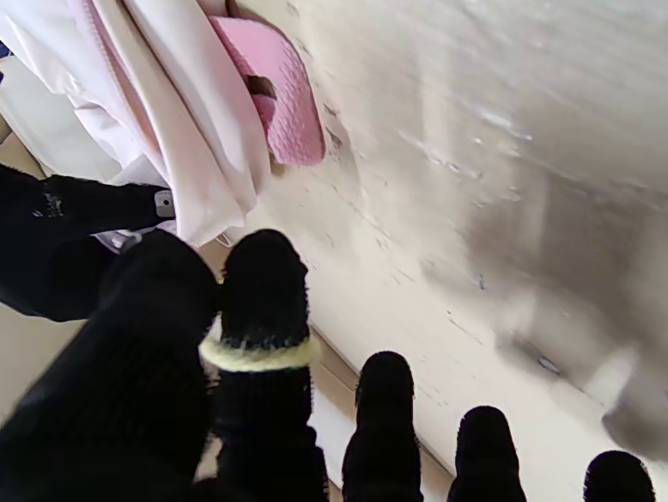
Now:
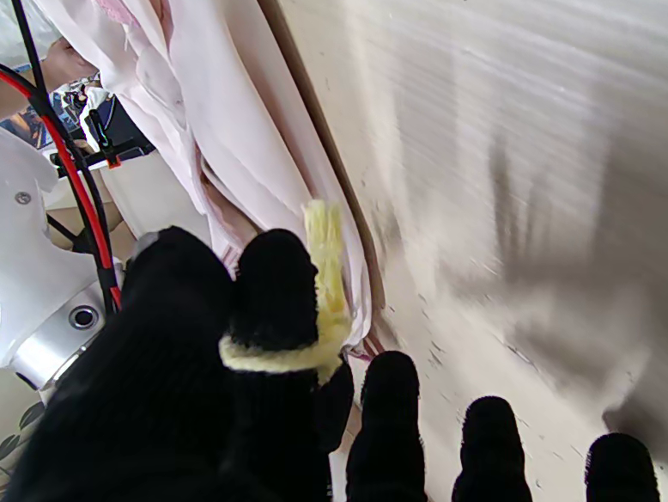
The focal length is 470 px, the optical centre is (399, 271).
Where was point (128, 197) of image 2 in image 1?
[12, 101]
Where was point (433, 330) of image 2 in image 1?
[317, 79]
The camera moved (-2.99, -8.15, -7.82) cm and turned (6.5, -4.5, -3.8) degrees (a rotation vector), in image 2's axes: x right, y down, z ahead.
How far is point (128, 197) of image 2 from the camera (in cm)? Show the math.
In image 1: (12, 101)
Lens distortion: small
Without the rotation = (12, 101) rotated by (-6.5, 4.5, 3.8) degrees = (91, 145)
Shift in y = 145 - 197 = -52 px
Pixels from centre = 145 - 271 = -126 px
Depth = (focal length * move down - pixels from centre * move ahead) / shift = (470 * (-8.15) - (-126) * (-7.82)) / (-52) = (-3830.5 - 985.32) / (-52) = -4815.82 / (-52) = 92.6 cm
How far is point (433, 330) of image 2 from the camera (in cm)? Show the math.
In image 1: (317, 79)
Lens distortion: small
Without the rotation = (317, 79) rotated by (-6.5, 4.5, 3.8) degrees = (368, 137)
Shift in y = 137 - 330 = -193 px
Pixels from centre = 137 - 271 = -134 px
Depth = (focal length * move down - pixels from centre * move ahead) / shift = (470 * (-8.15) - (-134) * (-7.82)) / (-193) = (-3830.5 - 1047.88) / (-193) = -4878.38 / (-193) = 25.3 cm
